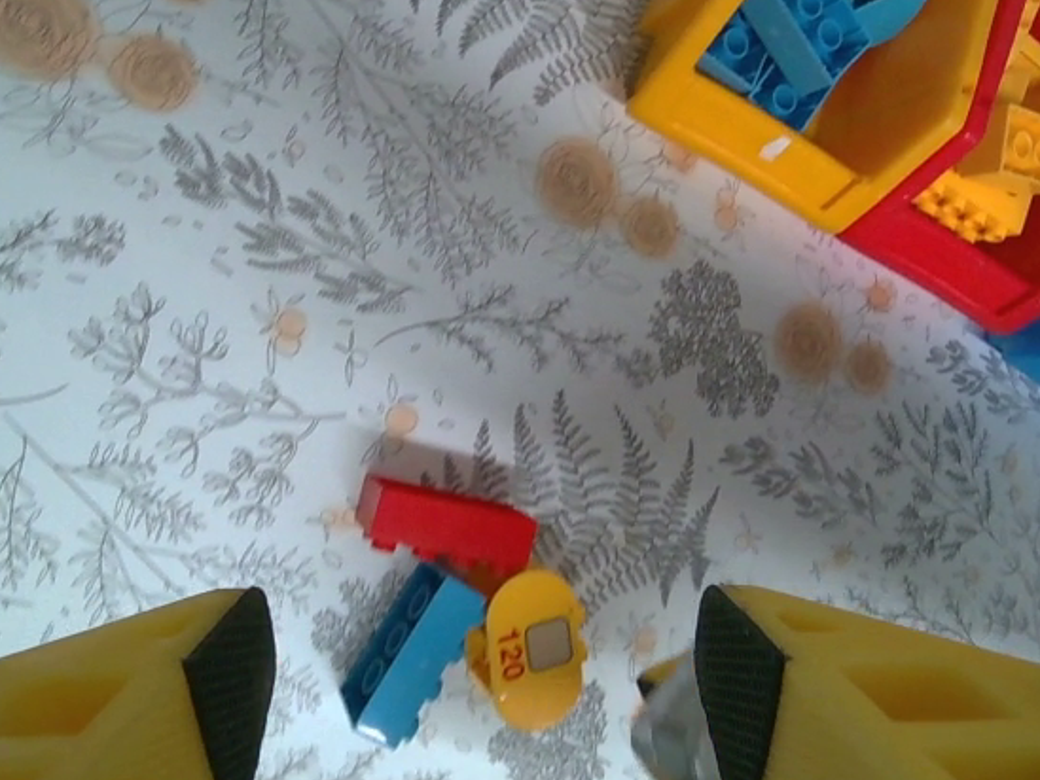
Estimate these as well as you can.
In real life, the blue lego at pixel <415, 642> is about 2.5 in long.
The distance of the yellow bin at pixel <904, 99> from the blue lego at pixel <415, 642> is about 12.1 in.
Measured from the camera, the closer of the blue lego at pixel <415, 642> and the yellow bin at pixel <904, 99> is the blue lego.
